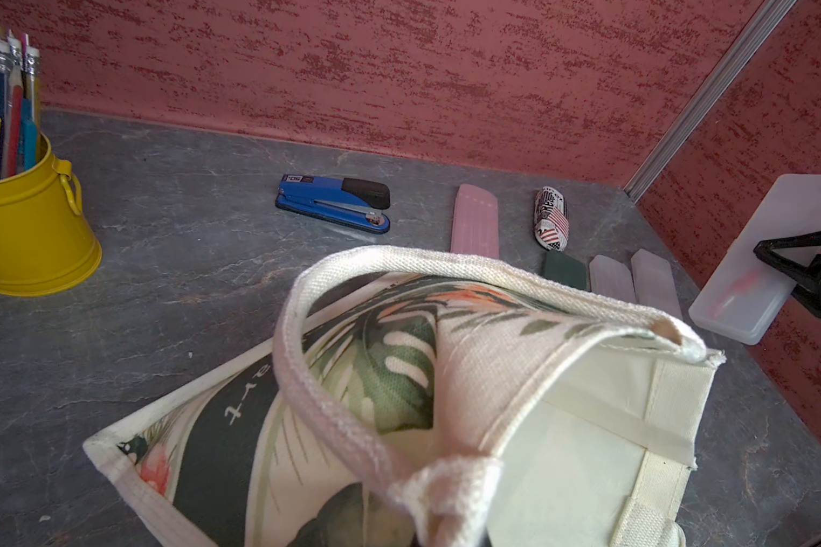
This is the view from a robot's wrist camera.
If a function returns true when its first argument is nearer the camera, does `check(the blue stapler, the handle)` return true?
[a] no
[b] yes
a
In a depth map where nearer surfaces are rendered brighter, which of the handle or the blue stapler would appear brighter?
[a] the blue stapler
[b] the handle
b
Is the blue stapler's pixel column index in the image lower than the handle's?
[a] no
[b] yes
a
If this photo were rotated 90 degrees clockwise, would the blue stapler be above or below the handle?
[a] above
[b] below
b
